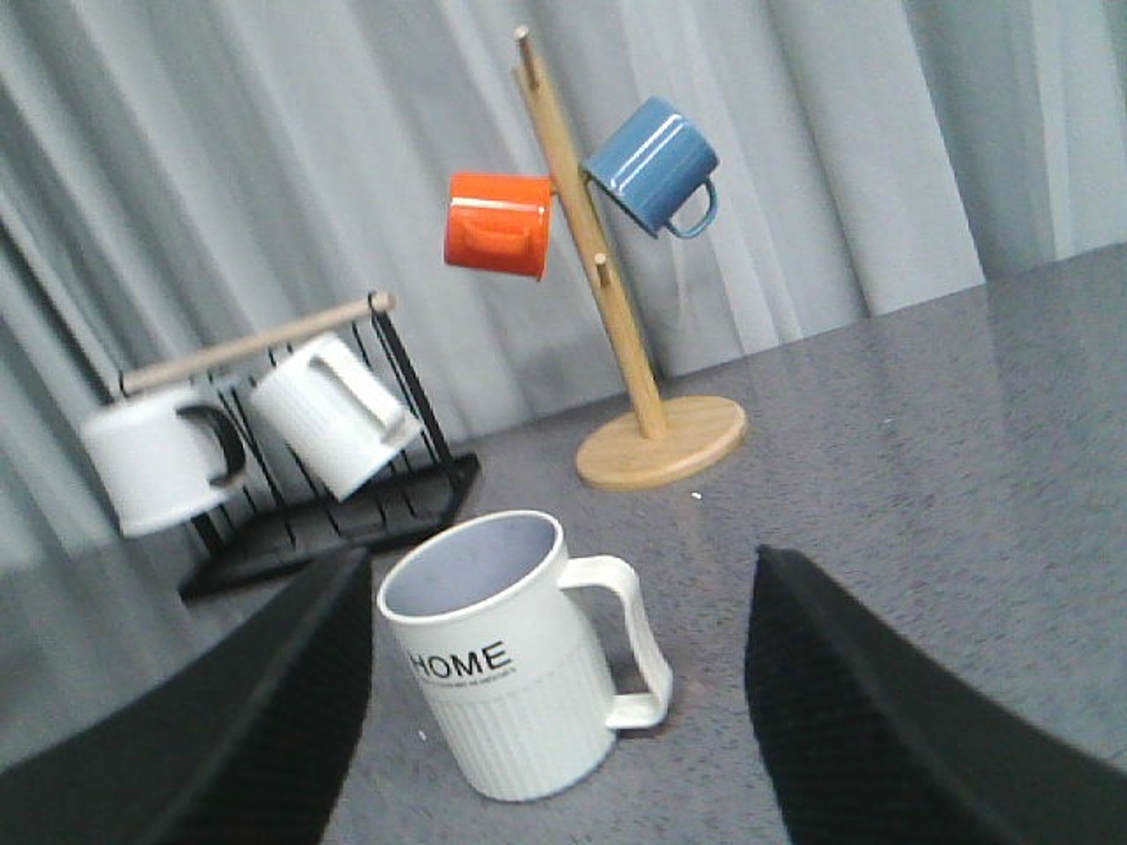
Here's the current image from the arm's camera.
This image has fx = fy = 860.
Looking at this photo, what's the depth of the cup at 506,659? About 13.5 in from the camera.
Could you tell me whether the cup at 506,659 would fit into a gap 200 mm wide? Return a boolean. True
